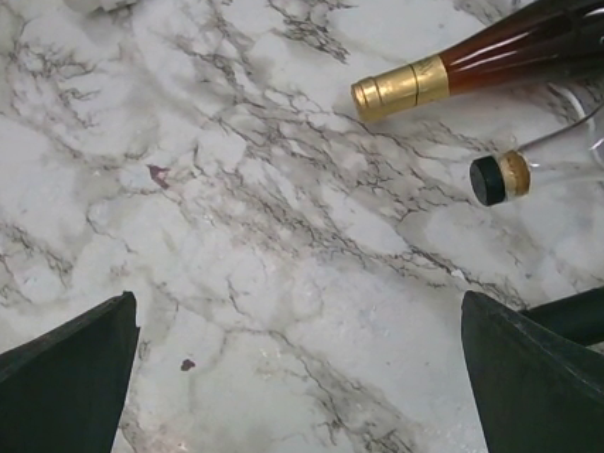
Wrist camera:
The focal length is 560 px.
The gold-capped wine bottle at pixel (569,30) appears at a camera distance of 35 cm.
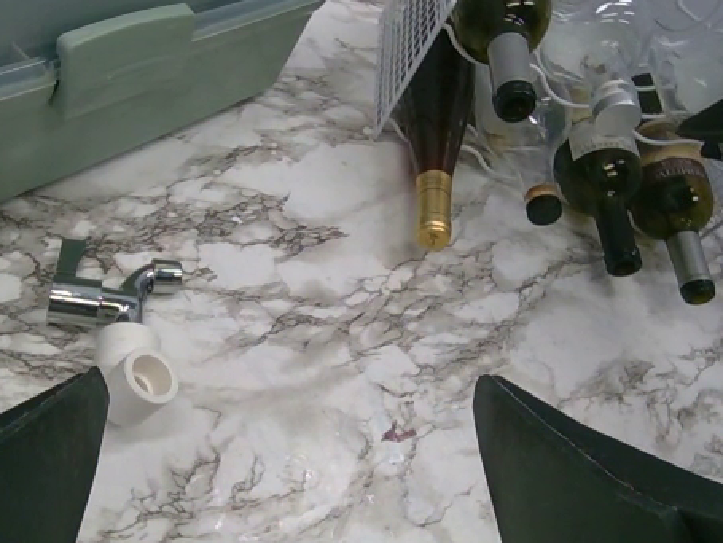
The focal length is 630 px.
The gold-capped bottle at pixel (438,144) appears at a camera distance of 55 cm.
